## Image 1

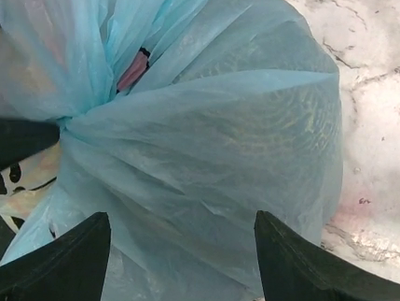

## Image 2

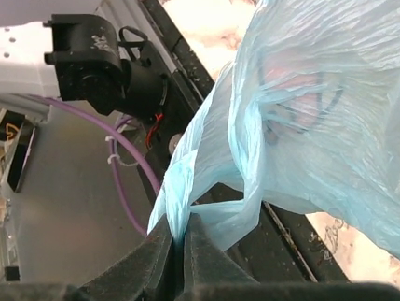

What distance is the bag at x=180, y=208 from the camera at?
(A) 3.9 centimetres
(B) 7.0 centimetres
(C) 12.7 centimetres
(C) 12.7 centimetres

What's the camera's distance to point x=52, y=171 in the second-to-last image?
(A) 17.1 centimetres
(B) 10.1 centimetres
(A) 17.1 centimetres

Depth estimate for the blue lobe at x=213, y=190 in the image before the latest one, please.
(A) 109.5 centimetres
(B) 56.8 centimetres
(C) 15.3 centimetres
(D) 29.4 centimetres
(C) 15.3 centimetres

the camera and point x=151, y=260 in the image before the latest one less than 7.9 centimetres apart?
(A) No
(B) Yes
(A) No

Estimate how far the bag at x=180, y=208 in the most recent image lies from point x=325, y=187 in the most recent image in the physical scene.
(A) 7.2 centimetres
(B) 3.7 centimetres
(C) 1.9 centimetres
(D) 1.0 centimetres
(A) 7.2 centimetres

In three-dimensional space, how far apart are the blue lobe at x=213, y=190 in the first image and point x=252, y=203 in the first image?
1.9 centimetres

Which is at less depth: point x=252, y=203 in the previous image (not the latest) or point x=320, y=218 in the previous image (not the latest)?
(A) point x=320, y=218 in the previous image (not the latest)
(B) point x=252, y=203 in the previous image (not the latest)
(B) point x=252, y=203 in the previous image (not the latest)

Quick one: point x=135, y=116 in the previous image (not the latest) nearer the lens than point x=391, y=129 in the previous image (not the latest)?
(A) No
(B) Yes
(B) Yes

